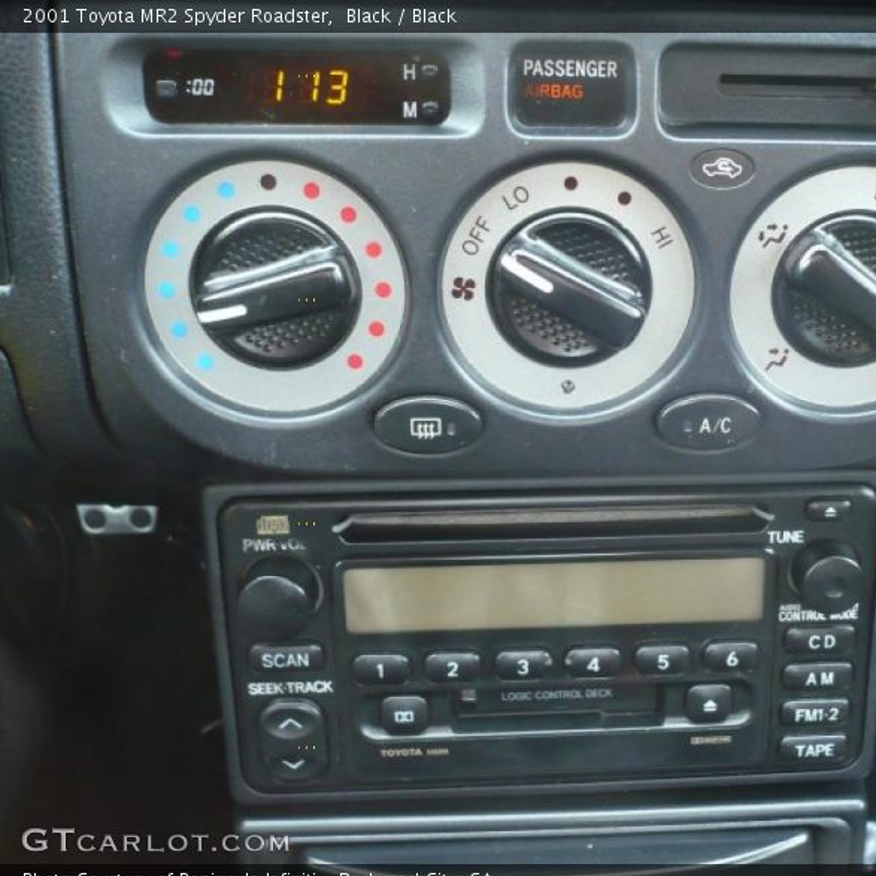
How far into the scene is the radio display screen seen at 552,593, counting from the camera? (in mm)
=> About 579 mm.
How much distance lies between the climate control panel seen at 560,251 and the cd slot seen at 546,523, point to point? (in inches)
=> About 3.6 in.
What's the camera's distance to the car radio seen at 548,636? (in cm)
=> About 58.1 cm.
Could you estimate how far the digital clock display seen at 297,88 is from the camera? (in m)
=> About 0.517 m.
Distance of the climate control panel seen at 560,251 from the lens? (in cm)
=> About 53.0 cm.
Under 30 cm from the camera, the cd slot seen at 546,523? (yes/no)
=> No.
